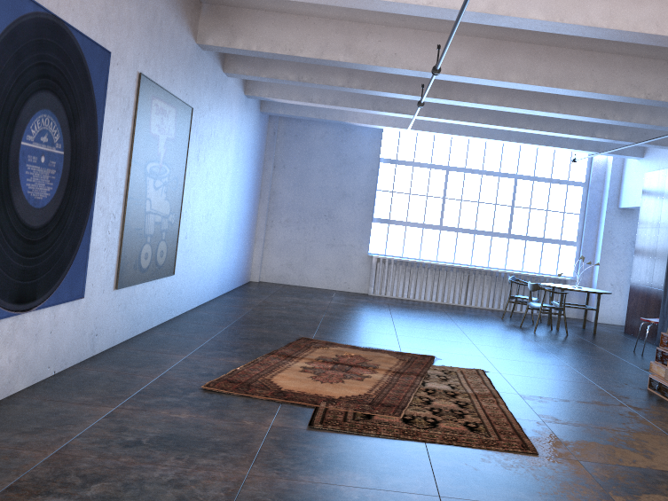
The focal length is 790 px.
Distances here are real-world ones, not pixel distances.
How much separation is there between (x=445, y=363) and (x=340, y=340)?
1.52 m

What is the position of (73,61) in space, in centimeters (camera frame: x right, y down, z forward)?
(-196, -142, 604)

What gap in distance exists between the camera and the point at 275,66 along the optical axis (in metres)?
11.6

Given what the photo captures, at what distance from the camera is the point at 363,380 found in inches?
292

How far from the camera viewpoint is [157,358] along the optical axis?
7.56 m

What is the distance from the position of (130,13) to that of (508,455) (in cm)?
505

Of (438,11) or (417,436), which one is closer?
(417,436)

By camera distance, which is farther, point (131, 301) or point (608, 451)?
point (131, 301)

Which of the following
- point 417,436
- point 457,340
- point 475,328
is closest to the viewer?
point 417,436

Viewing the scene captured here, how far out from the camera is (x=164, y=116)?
8725 millimetres

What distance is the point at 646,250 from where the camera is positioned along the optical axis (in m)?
14.4

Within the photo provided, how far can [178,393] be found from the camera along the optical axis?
627cm

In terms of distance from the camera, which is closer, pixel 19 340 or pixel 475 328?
pixel 19 340

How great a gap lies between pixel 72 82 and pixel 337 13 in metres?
4.21

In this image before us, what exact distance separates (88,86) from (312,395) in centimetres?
310

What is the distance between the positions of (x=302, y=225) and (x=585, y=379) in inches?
362

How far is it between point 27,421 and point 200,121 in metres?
6.09

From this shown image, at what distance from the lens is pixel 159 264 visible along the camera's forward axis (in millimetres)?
9264

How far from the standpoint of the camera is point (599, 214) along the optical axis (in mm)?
16918

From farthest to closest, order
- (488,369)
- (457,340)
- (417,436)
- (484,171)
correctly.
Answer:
(484,171), (457,340), (488,369), (417,436)

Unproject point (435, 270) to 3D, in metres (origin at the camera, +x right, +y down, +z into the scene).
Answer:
(2.20, 0.42, 16.96)

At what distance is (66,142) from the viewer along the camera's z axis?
20.0 ft

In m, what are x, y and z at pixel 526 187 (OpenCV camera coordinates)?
(4.24, -1.39, 17.08)
